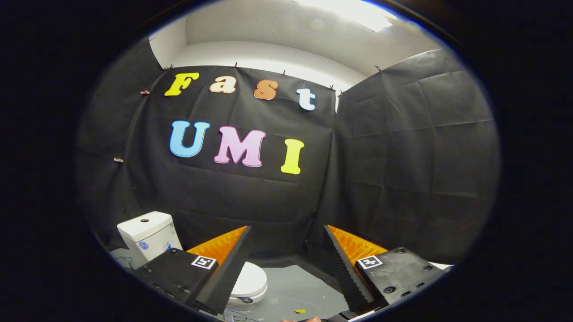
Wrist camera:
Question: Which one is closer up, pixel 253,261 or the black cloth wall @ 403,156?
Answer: I'd say the black cloth wall @ 403,156.

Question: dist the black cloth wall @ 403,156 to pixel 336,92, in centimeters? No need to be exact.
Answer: They're about 113 cm apart.

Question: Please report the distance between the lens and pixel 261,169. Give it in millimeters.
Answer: Roughly 1062 mm.

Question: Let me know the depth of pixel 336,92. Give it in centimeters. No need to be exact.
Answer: 133 cm.

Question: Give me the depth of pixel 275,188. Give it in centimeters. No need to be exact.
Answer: Somewhere near 109 cm.

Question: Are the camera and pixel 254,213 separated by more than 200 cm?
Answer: no

